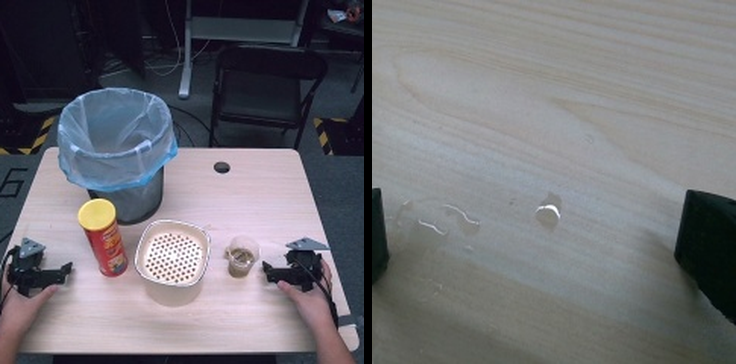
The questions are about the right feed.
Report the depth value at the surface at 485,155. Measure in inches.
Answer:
Maybe 4.5 in.
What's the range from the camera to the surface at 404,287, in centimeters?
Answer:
Maybe 8.9 cm.
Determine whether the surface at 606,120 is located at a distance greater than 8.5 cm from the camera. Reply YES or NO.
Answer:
YES
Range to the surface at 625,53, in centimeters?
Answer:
Roughly 14.7 cm.
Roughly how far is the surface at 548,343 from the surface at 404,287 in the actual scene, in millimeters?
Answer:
Straight line: 43 mm.
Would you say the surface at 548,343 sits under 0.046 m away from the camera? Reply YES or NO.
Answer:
NO
